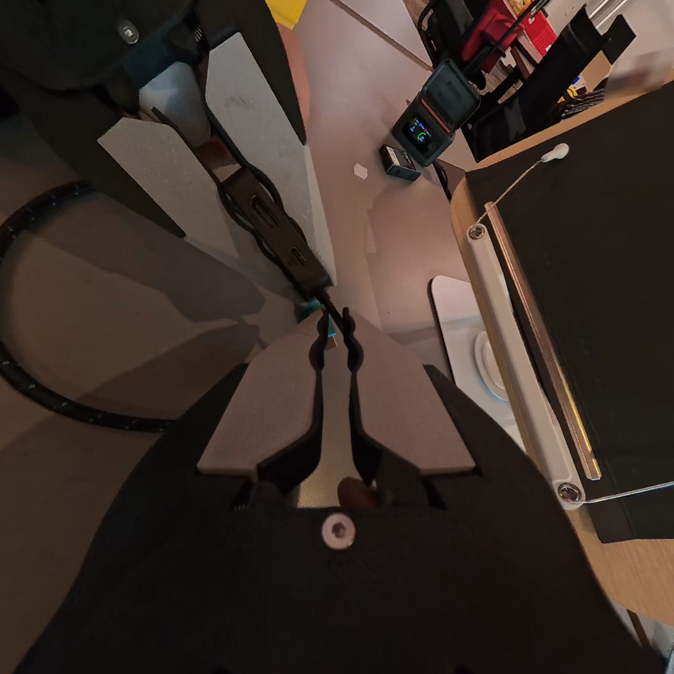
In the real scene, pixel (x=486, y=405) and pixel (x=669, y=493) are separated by 15 centimeters, point to point.
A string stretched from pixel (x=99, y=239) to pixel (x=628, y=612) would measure 62 centimeters.
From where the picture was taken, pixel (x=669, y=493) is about 17 centimeters away.
